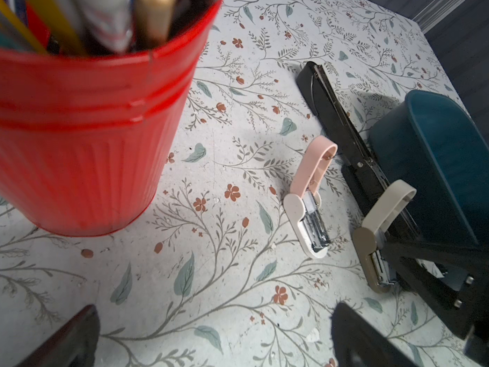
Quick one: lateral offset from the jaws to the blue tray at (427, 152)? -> Right by 9.7 in.
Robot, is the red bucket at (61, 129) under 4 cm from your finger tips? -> Nope.
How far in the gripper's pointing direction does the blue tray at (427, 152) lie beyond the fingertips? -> 7.5 in.
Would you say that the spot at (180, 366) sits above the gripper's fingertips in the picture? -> Nope.
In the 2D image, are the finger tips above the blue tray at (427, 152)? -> Nope.
